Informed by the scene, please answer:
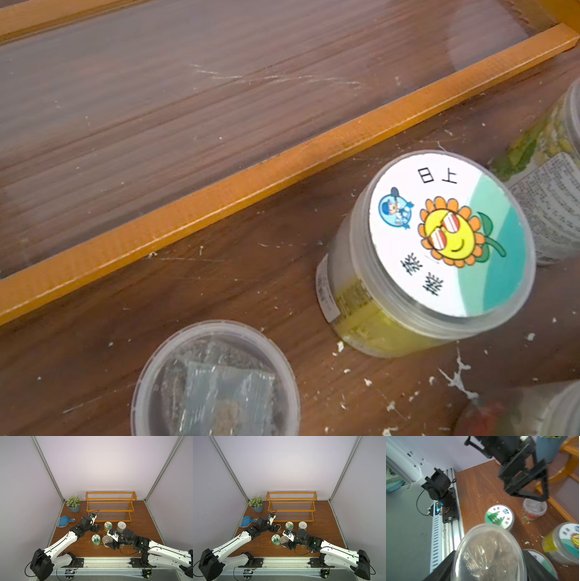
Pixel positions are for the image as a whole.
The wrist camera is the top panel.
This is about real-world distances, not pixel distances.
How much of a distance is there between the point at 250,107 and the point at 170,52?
73 millimetres

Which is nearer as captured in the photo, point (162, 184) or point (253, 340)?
point (253, 340)

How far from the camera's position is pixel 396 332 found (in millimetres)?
208

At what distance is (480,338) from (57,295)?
255mm

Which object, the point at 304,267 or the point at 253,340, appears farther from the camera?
the point at 304,267

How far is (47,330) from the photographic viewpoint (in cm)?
22.8

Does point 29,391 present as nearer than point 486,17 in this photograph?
Yes

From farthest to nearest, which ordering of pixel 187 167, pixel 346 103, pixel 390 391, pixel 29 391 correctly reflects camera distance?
pixel 346 103
pixel 187 167
pixel 390 391
pixel 29 391

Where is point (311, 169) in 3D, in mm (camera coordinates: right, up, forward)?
(13, 29, 283)

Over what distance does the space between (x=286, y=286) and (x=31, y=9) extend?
10.34 inches

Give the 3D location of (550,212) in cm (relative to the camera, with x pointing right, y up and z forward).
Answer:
(15.2, 0.3, 26.3)

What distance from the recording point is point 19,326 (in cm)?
22.6

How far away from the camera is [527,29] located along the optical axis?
1.267ft

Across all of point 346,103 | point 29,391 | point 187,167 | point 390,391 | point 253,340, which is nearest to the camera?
point 253,340

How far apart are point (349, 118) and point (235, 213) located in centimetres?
11.2

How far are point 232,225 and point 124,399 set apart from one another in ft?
0.369

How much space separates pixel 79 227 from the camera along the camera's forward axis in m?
0.249

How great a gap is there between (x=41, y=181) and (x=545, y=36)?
1.323 ft

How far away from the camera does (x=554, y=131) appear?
0.818 ft

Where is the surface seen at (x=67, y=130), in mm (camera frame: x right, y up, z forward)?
(-148, 53, 272)

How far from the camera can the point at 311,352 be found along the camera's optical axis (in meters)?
0.253

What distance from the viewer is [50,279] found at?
0.721 ft

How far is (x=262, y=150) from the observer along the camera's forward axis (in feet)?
0.968
